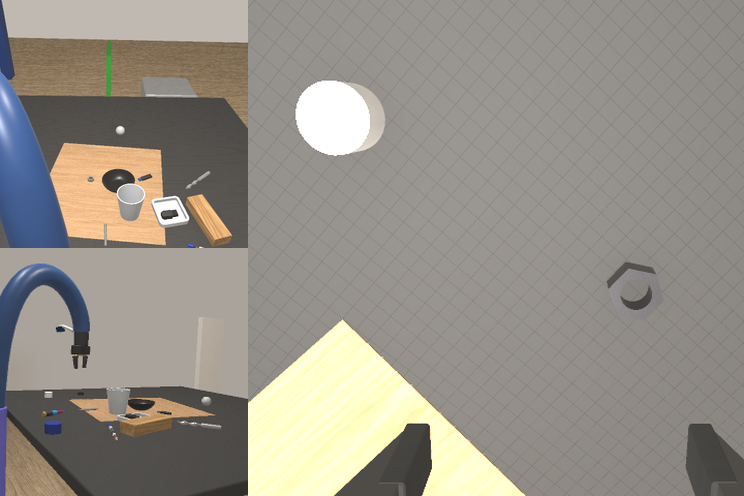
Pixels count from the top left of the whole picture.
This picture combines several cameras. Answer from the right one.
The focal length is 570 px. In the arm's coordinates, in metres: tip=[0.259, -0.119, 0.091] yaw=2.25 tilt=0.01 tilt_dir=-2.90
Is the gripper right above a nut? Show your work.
Nut: at (642, 304)
Going straight down, the gripper lands at: (560, 307)
Offset right in the image ≈ 0.043 m
Offset up in the image ≈ 0.004 m
Image right, in the arm's axes = (cos(yaw), sin(yaw)) = (cos(2.25), sin(2.25)) = (-0.628, 0.778)
Image up, in the arm's axes = (-sin(yaw), cos(yaw)) = (-0.778, -0.628)
Move = offset right * image right + offset up * image up = 0.043 * (-0.628, 0.778) + 0.004 * (-0.778, -0.628) = (-0.030, 0.031) m
Target = tip + move = (0.259, -0.119) + (-0.030, 0.031) = (0.229, -0.088) m
Length of the move = sqrt((-0.030)^2 + 0.031^2) = 0.043 m
Lined up (within 0.02 m)? 0.043 >= 0.02, so no
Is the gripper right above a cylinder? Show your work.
Cylinder: at (339, 117)
Going straight down, the gripper lands at: (560, 307)
Offset right in the image ≈ -0.101 m
Offset up in the image ≈ 0.098 m
Image right, in the arm's axes = (cos(yaw), sin(yaw)) = (cos(2.25), sin(2.25)) = (-0.628, 0.778)
Image up, in the arm's axes = (-sin(yaw), cos(yaw)) = (-0.778, -0.628)
Move = offset right * image right + offset up * image up = -0.101 * (-0.628, 0.778) + 0.098 * (-0.778, -0.628) = (-0.013, -0.140) m
Target = tip + move = (0.259, -0.119) + (-0.013, -0.140) = (0.246, -0.259) m
Length of the move = sqrt((-0.013)^2 + (-0.140)^2) = 0.141 m
Lined up (within 0.02 m)? 0.141 >= 0.02, so no
